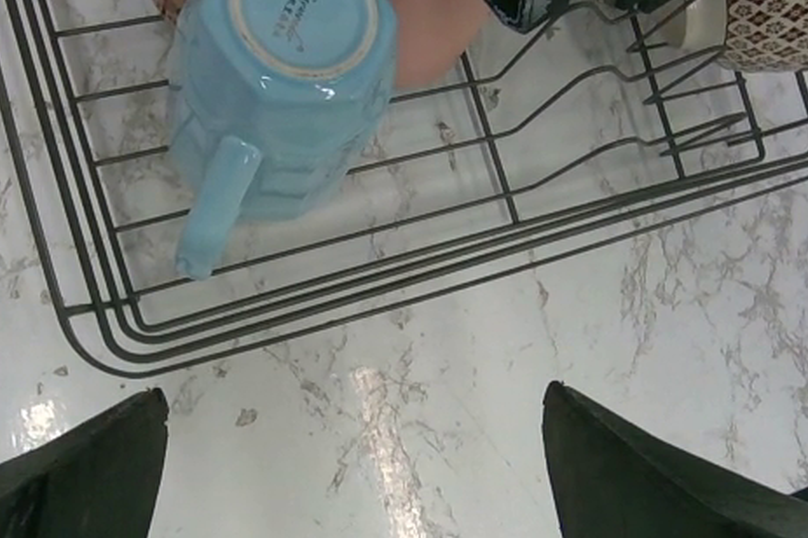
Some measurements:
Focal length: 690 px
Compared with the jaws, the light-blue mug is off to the left.
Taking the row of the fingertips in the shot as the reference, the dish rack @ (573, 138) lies above it.
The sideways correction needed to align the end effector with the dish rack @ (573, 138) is 4.8 inches to the right.
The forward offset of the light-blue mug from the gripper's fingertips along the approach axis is 4.4 inches.
